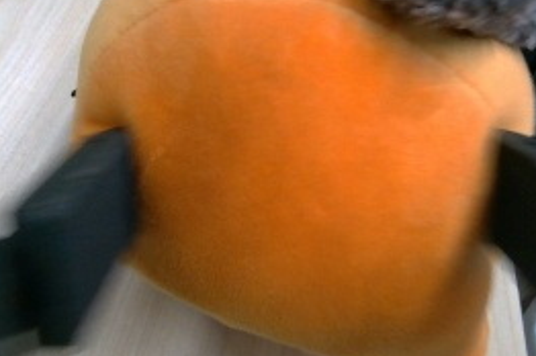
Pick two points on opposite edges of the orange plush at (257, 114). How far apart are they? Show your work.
Actual span ≈ 8.2 cm
Opposite edges: (80, 77), (492, 164)
Span in pixels = √((492 − 80)² + (164 − 77)²) = 421 px
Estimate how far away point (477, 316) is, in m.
0.090
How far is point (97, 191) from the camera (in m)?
0.069
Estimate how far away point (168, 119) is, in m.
0.083
